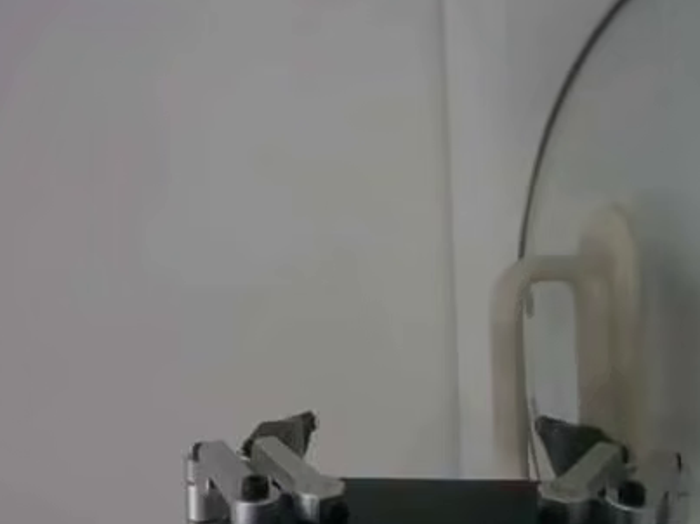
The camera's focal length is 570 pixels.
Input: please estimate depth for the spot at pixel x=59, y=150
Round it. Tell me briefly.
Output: The spot at pixel x=59, y=150 sits 0.49 m from the camera.
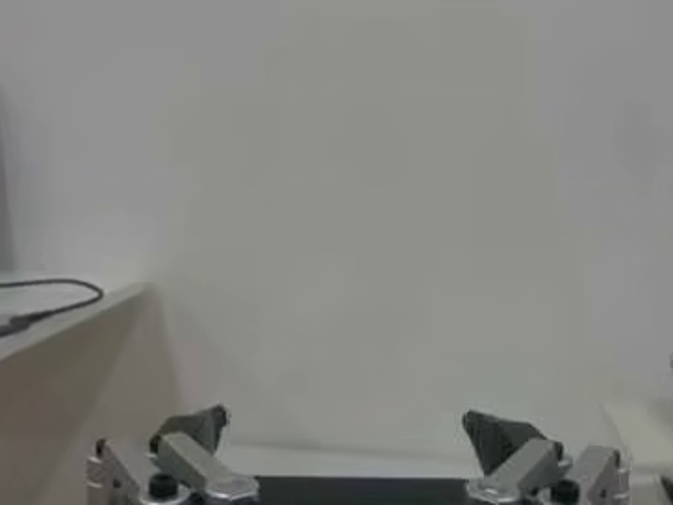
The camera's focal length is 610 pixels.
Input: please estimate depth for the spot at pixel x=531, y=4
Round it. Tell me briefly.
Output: The spot at pixel x=531, y=4 sits 0.65 m from the camera.
